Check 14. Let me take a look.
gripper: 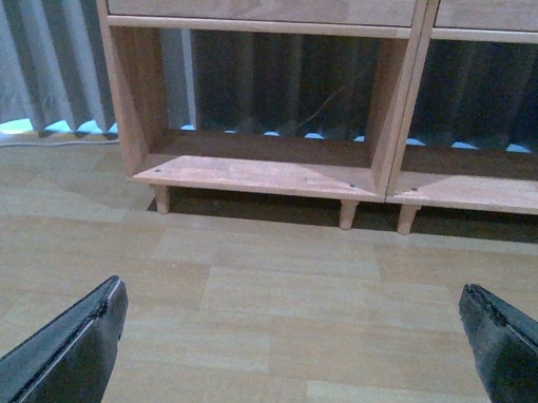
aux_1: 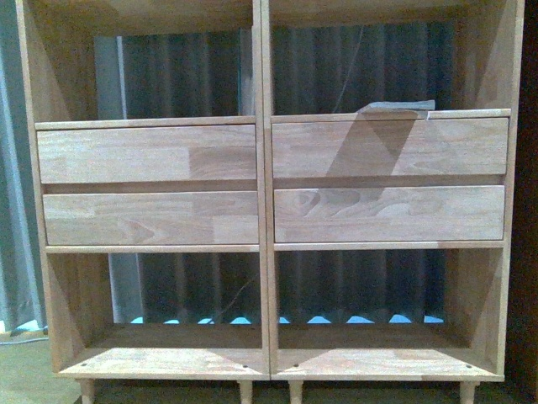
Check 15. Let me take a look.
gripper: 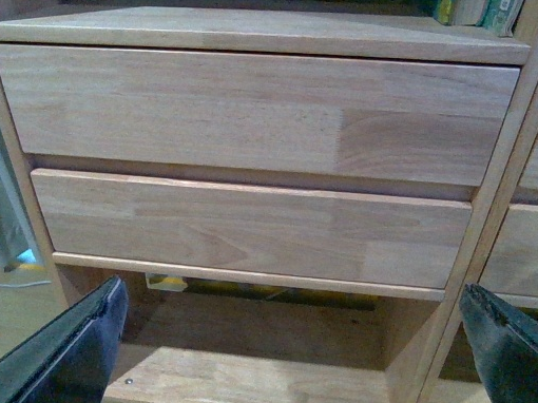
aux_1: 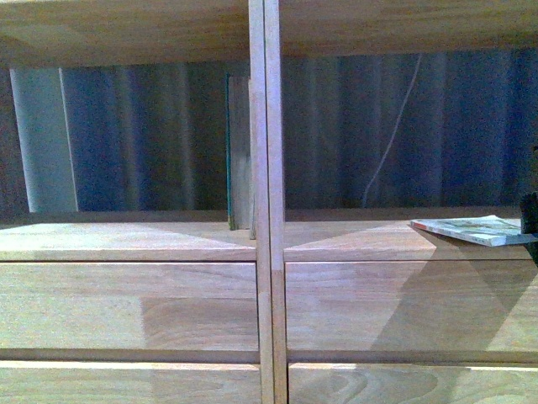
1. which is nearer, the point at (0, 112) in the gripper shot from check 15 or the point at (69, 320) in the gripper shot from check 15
point at (69, 320) in the gripper shot from check 15
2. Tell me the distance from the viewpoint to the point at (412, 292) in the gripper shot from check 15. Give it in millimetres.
564
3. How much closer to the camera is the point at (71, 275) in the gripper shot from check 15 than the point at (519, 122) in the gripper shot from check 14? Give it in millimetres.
549
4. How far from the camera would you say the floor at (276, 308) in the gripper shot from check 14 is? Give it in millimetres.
794
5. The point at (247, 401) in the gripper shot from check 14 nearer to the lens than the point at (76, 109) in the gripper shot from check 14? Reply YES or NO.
YES.
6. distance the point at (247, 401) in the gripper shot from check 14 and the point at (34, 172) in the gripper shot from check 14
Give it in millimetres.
921
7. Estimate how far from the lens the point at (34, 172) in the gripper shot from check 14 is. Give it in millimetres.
1174
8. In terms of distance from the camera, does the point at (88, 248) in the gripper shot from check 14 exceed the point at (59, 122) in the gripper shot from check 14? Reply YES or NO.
NO.
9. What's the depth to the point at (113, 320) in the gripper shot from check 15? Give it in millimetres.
92
